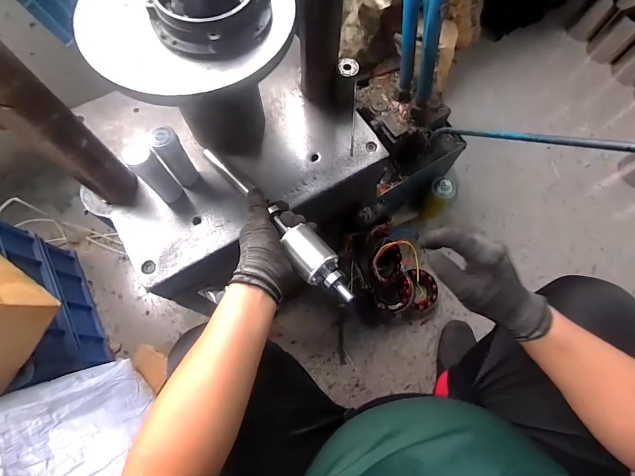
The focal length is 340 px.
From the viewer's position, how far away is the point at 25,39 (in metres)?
0.842

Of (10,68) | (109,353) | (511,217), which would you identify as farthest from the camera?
(511,217)

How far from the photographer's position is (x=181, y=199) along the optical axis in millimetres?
563

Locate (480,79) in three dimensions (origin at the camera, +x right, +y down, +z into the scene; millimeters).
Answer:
(610, -592, 1255)

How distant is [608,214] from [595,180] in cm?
13.6

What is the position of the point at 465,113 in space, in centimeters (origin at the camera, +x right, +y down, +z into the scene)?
(56.9, -47.6, 128.9)

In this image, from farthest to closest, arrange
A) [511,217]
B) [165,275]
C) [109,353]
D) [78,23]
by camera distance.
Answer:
[511,217]
[109,353]
[165,275]
[78,23]

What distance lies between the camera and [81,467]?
560mm

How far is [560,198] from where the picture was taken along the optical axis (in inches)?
41.63

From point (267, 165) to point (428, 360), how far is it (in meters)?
0.673

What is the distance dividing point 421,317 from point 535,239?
17.48 inches

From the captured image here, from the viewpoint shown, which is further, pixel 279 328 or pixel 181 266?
pixel 279 328

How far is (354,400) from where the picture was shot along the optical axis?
2.818 feet

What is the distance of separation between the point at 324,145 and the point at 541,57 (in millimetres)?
1301

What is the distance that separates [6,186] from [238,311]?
116.1 centimetres

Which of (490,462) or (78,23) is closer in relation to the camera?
(490,462)

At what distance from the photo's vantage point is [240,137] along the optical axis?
569mm

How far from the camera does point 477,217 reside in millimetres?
1063

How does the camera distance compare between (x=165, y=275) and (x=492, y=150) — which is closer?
(x=165, y=275)

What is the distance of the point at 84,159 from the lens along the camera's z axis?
1.482 ft

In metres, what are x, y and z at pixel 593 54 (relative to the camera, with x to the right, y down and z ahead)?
(1.019, -0.679, 1.244)

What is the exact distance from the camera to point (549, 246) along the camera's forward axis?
3.372ft

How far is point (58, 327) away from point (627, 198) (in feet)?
5.477
